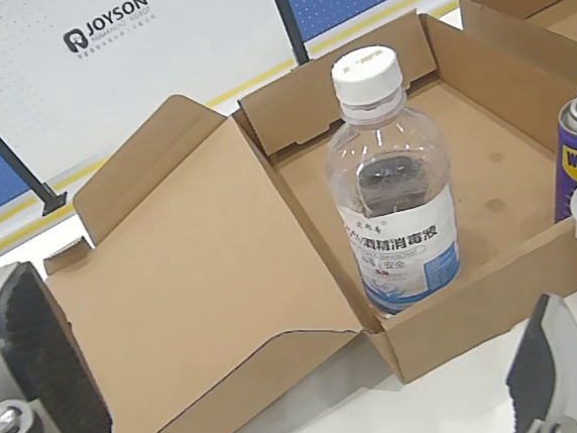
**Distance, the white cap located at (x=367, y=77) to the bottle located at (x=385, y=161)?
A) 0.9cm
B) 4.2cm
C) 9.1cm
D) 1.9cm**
B

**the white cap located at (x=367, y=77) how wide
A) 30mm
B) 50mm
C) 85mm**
A

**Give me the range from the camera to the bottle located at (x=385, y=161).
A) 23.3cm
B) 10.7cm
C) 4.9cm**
A

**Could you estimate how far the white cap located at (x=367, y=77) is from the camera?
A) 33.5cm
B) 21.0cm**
B

